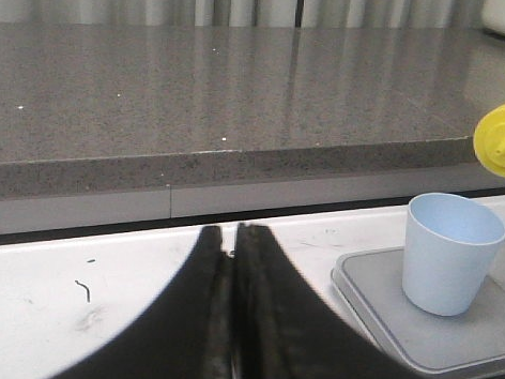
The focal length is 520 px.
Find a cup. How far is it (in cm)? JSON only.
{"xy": [459, 255], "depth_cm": 40.7}
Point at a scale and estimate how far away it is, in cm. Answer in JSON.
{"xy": [490, 354], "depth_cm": 41.3}
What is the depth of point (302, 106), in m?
0.731
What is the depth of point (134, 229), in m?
0.598
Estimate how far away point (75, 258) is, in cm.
54.5
